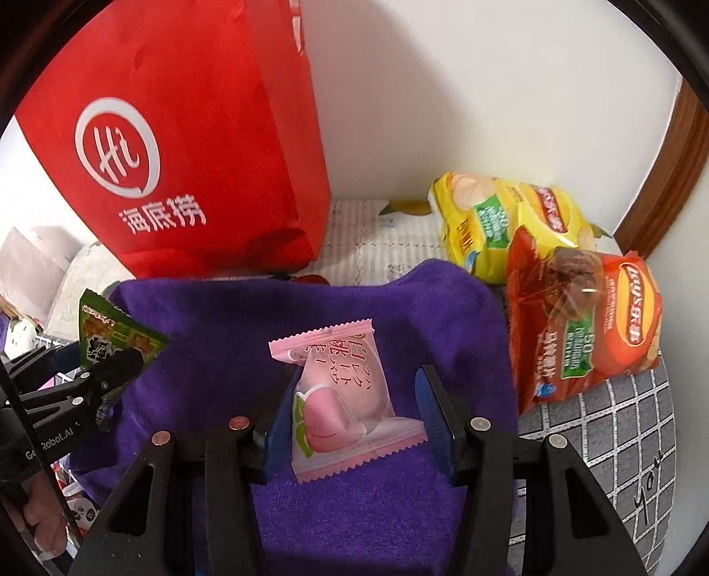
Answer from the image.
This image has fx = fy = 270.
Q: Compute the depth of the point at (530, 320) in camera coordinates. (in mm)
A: I'd say 147 mm.
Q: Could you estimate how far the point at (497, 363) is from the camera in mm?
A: The point at (497, 363) sits about 141 mm away.
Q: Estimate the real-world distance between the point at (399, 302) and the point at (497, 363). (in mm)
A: Estimated: 73 mm.
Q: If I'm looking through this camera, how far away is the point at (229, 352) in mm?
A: Its depth is about 186 mm.
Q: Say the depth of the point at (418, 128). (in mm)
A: It's roughly 216 mm from the lens.
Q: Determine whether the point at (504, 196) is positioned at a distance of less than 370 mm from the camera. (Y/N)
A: Y.
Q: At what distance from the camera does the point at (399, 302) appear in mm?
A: Somewhere near 174 mm.
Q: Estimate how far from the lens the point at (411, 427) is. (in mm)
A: Close to 100 mm.
